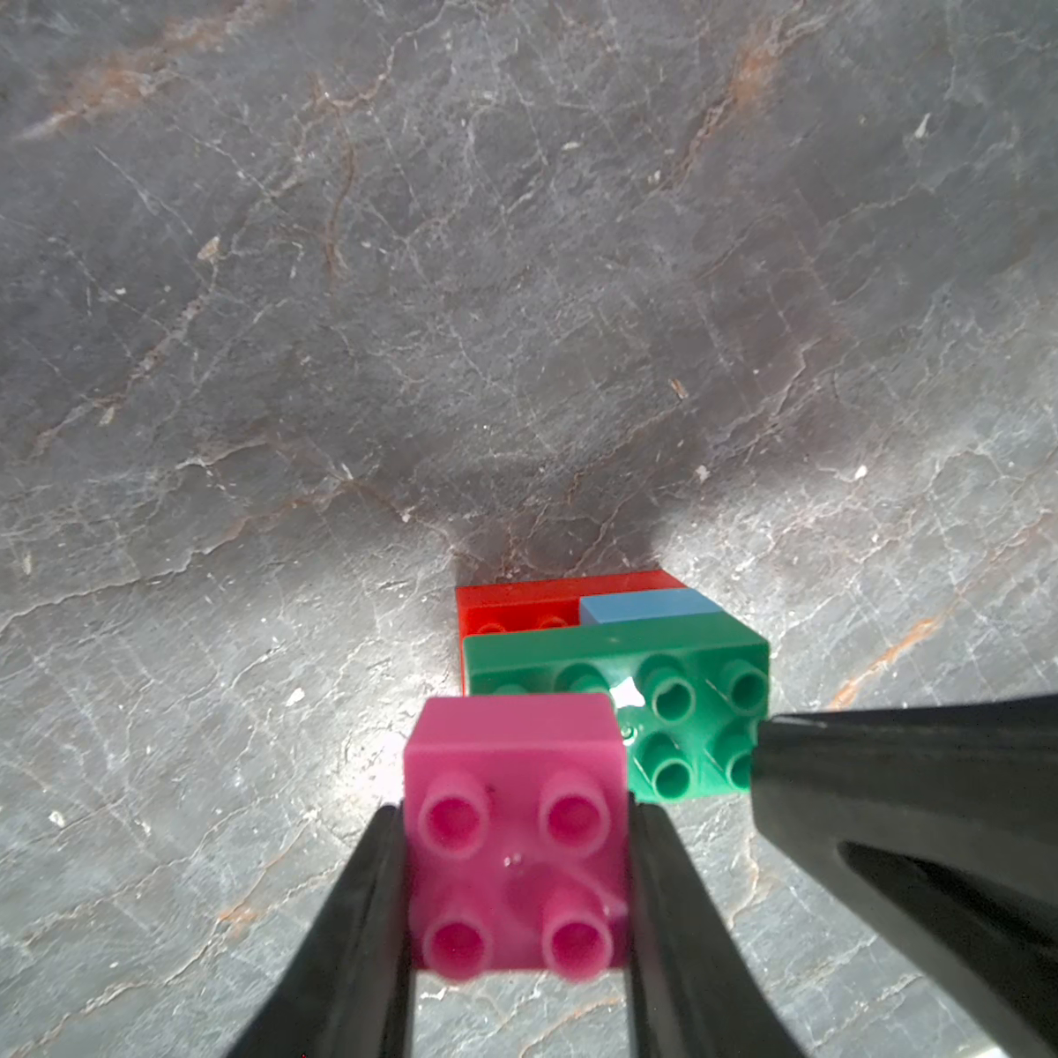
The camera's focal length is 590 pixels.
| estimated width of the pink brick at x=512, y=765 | 3.0cm |
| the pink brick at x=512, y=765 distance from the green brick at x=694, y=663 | 6.0cm |
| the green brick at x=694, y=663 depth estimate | 12.7cm |
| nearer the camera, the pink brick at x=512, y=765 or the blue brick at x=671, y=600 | the pink brick |
